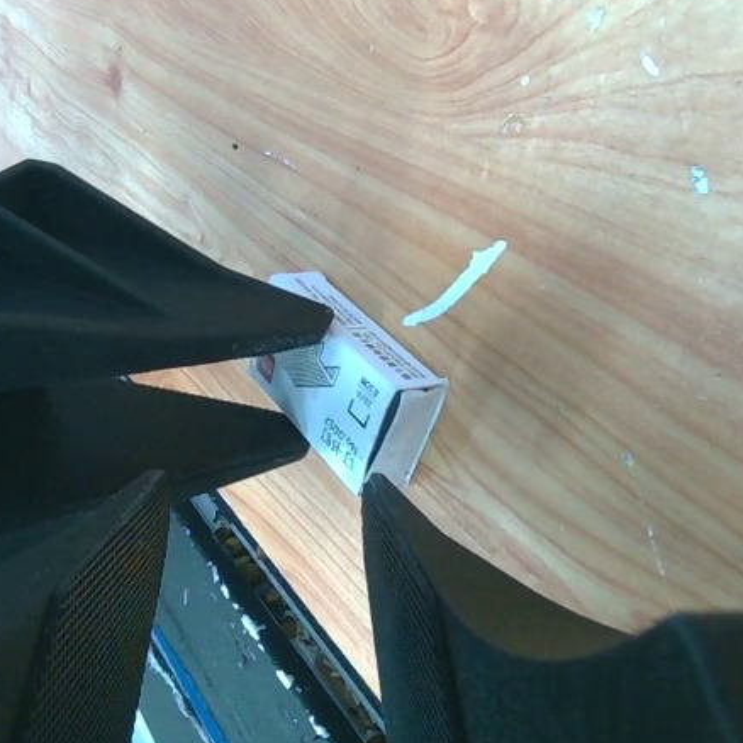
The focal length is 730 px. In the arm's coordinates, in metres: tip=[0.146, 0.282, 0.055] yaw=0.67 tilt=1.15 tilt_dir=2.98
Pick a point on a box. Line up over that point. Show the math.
Box: at (357, 394)
Where the gripper would land: (415, 462)
Gap right in the image ≈ -0.003 m
Gap up in the image ≈ 0.017 m
Image right, in the arm's axes = (cos(yaw), sin(yaw)) = (cos(0.67), sin(0.67)) = (0.784, 0.621)
Image up, in the arm's axes = (-sin(yaw), cos(yaw)) = (-0.621, 0.784)
Move = gap right × image right + gap up × image up = -0.003 × (0.784, 0.621) + 0.017 × (-0.621, 0.784) = (-0.013, 0.011) m
New position = tip + move = (0.146, 0.282) + (-0.013, 0.011) = (0.133, 0.293) m
Distance to move = √((-0.013)² + 0.011²) = 0.017 m
Lined up already (within 0.02 m)? 0.017 < 0.02, so yes
